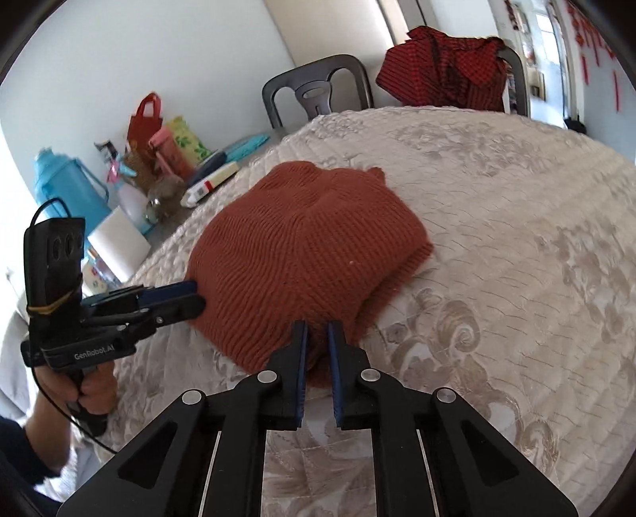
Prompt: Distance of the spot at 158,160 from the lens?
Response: Close to 0.531 m.

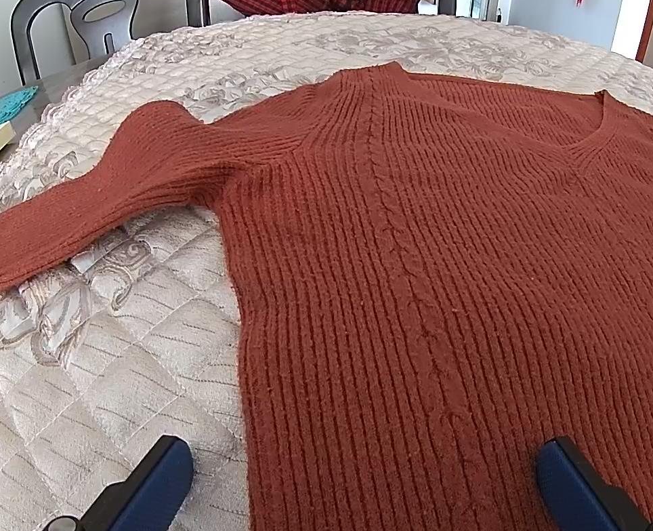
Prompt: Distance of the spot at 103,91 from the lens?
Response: Close to 0.355 m.

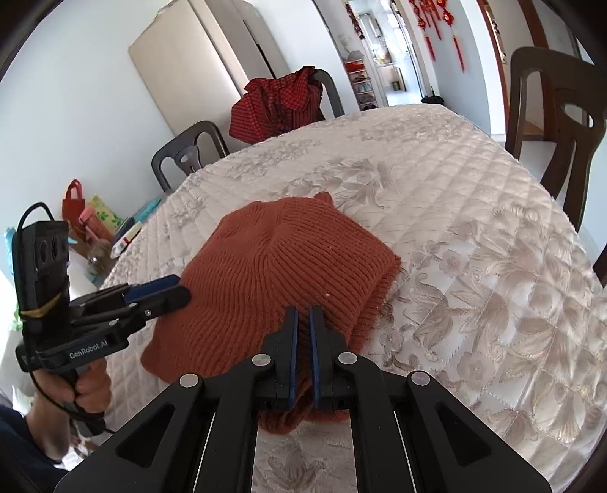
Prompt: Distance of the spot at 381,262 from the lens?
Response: Close to 0.133 m.

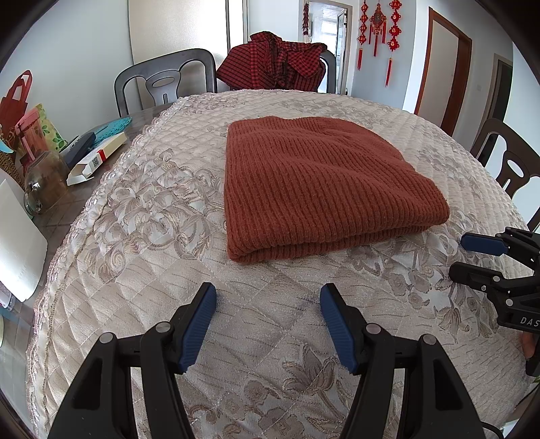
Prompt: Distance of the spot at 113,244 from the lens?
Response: Close to 0.145 m.

